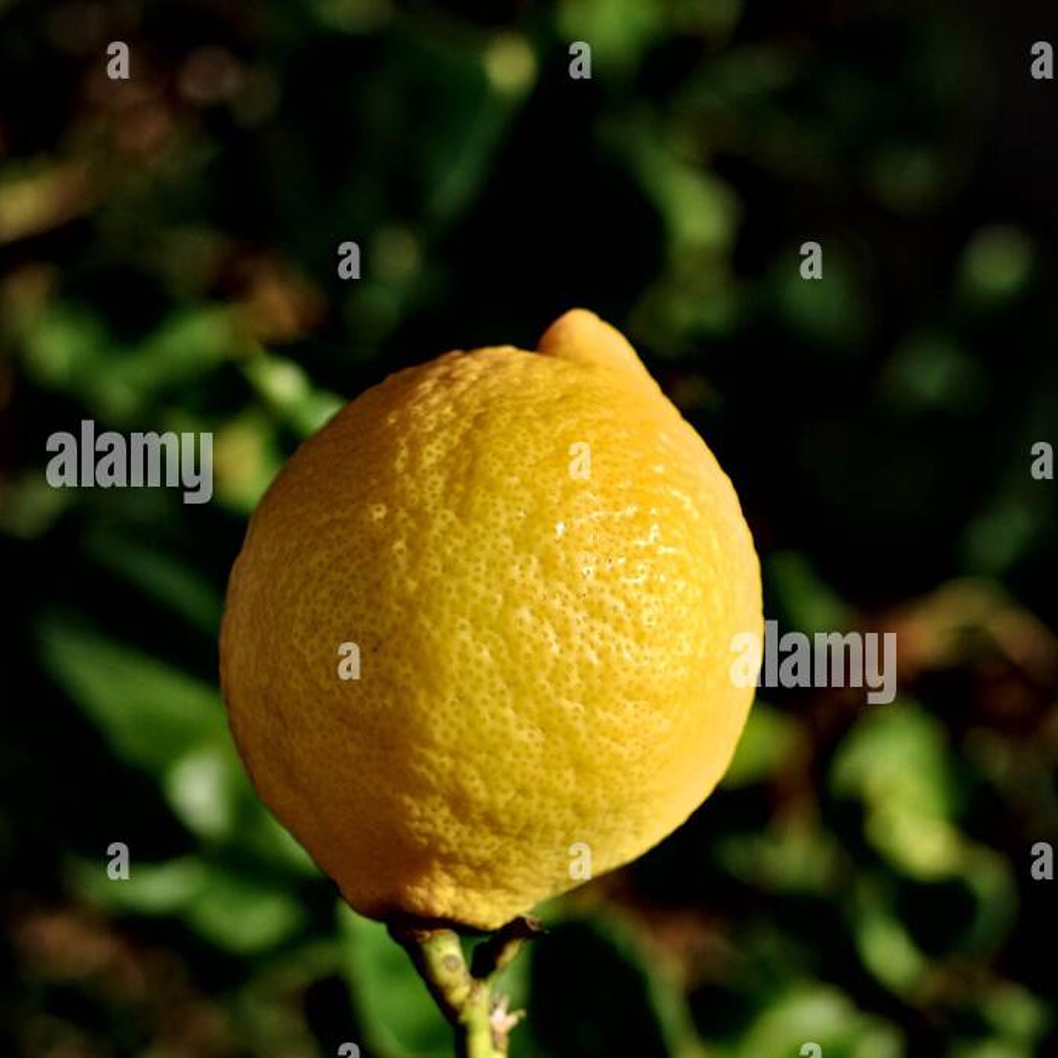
breadth of the lemon near column 492, row 630: 0.074 m
distance camera to the lemon near column 492, row 630: 0.251 m
